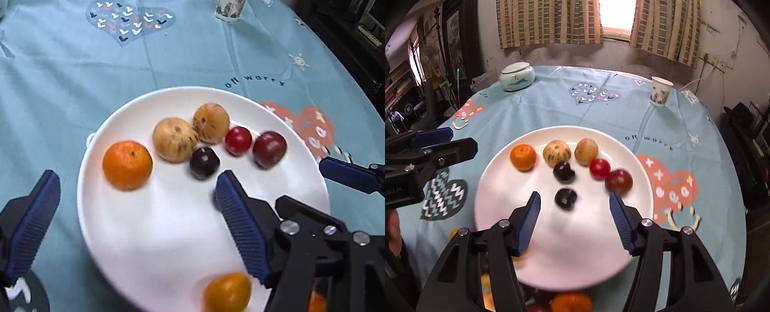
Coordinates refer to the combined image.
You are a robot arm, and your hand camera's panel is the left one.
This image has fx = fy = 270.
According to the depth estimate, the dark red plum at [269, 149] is 28.5 cm from the camera.
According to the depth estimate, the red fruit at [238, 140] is 28.9 cm from the camera.
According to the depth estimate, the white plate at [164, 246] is 23.1 cm from the camera.
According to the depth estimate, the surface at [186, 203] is 26.0 cm from the camera.
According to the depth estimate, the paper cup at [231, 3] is 47.0 cm from the camera.
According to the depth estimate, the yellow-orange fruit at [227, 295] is 18.0 cm from the camera.
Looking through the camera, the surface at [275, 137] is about 28.7 cm away.
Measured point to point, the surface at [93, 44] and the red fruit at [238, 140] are 25.8 cm apart.
